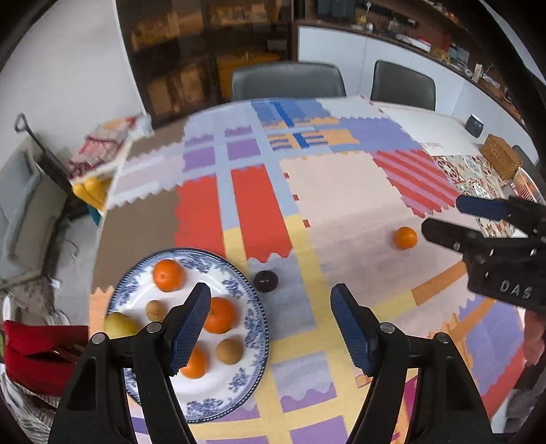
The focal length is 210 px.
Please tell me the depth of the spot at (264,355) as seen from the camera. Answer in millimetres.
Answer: ~188 millimetres
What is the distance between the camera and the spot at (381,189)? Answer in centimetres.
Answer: ~32.3 centimetres
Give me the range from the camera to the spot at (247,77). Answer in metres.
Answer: ~0.474 metres
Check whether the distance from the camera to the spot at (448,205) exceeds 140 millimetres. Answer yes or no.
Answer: Yes
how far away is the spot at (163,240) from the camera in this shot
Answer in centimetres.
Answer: ~28.1 centimetres
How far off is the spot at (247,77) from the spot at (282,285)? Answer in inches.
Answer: ~21.9 inches
